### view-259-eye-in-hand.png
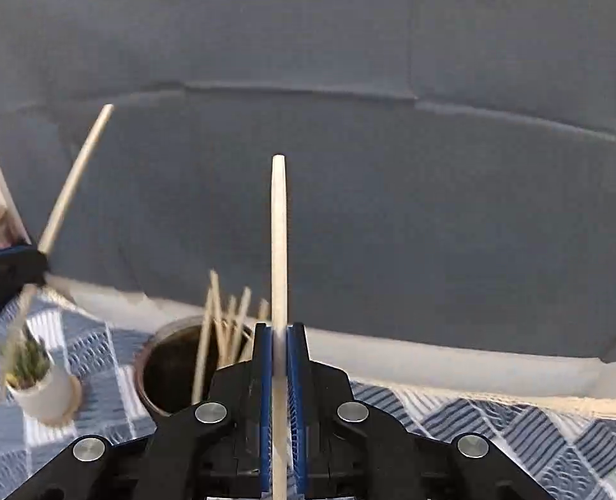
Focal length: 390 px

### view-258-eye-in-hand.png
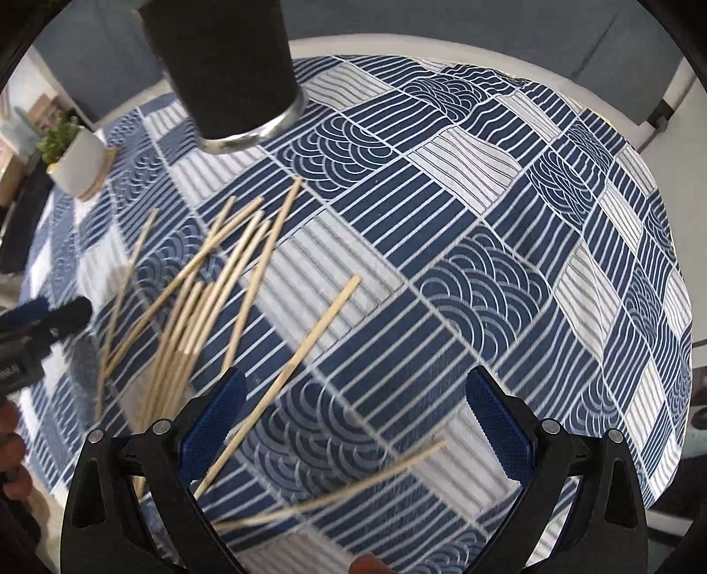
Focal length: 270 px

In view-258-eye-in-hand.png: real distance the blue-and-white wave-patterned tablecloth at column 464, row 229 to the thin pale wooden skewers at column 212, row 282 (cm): 17.0
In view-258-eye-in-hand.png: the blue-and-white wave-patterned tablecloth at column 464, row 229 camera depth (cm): 16.7
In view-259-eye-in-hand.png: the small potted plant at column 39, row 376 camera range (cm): 34.3
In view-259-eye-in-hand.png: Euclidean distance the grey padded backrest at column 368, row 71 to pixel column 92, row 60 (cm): 27.5
